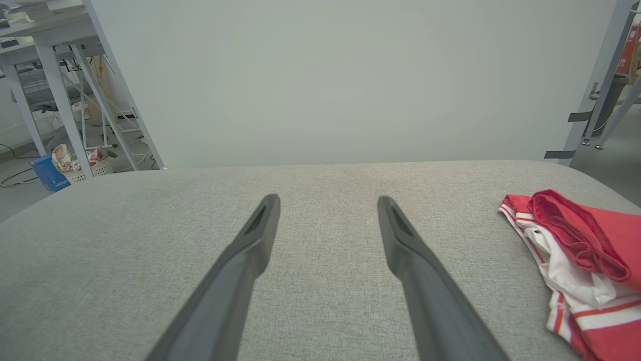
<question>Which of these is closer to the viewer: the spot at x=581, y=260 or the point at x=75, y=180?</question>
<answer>The spot at x=581, y=260 is the nearer one.</answer>
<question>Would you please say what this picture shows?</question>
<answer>It shows two dark gripper fingers over a light grey surface, with red and white fabric on the right and a pale panel behind.</answer>
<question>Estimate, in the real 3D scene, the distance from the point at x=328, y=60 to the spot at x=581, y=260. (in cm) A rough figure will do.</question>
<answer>They're about 55 cm apart.</answer>
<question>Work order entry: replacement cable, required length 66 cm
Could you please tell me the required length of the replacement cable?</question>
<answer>66 cm</answer>
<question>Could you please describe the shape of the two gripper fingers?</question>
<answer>They are long and narrow, tapering towards rounded tips.</answer>
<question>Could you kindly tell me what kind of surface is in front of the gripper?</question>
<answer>A plain, light grey surface</answer>
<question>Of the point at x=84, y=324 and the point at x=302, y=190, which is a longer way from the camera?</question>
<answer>The point at x=302, y=190 sits farther back.</answer>
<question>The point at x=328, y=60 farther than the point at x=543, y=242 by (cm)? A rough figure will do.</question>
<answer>My estimate is 35 cm.</answer>
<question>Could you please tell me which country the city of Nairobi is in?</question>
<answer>Kenya</answer>
